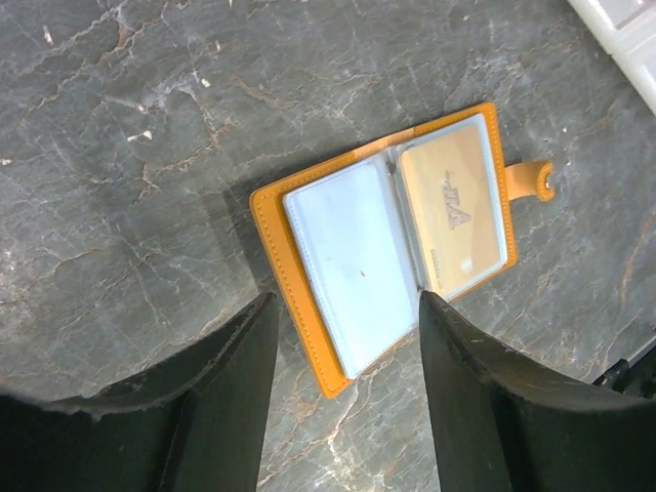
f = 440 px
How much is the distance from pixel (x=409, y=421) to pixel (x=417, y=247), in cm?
11.2 cm
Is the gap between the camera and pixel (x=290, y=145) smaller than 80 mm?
No
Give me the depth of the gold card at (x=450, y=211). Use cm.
24.0 cm
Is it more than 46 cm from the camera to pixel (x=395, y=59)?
No
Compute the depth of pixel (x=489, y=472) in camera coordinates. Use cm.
7.2 cm
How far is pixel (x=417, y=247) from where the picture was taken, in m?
0.236 m
